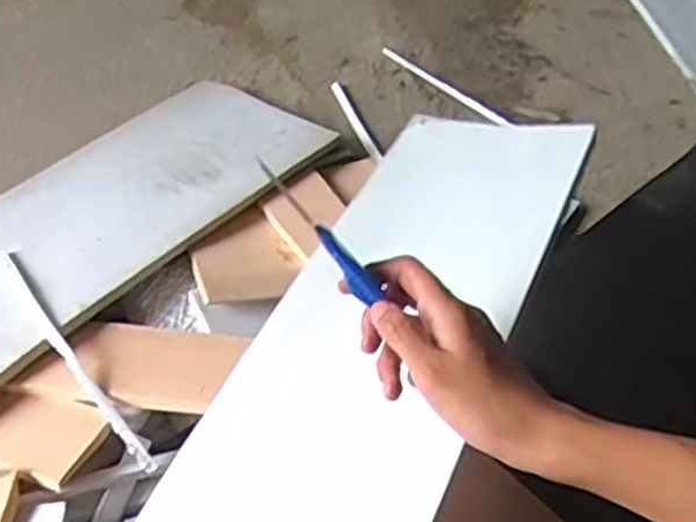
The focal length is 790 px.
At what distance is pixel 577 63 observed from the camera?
104.6 centimetres

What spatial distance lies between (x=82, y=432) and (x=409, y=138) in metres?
0.35

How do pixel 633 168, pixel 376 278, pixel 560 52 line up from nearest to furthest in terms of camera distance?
pixel 376 278 < pixel 633 168 < pixel 560 52

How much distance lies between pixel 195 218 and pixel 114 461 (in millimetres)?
254

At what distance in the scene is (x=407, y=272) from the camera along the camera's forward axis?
0.41 m

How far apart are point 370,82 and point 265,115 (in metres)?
0.18

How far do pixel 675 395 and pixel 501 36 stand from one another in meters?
0.53

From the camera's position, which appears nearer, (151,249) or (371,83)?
(151,249)

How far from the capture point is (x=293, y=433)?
0.52 metres

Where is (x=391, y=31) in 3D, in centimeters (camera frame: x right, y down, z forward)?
(5.8, -31.0, 107.1)

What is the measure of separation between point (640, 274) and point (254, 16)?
0.60 metres

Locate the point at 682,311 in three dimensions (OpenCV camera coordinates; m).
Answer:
(0.331, 0.050, 0.791)

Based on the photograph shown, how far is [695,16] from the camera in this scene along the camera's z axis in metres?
1.09

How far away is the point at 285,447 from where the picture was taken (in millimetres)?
513

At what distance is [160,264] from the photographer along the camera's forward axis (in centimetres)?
72.0

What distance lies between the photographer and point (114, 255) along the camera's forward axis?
72.1 cm

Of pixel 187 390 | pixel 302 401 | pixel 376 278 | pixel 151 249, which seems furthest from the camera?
pixel 151 249

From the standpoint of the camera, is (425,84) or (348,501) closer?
(348,501)

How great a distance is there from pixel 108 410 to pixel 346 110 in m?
0.49

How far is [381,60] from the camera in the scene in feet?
3.37

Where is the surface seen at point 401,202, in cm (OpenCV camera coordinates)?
(4.5, -5.0, 67.3)

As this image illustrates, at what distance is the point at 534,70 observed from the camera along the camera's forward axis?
103.0cm

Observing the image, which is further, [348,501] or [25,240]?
[25,240]
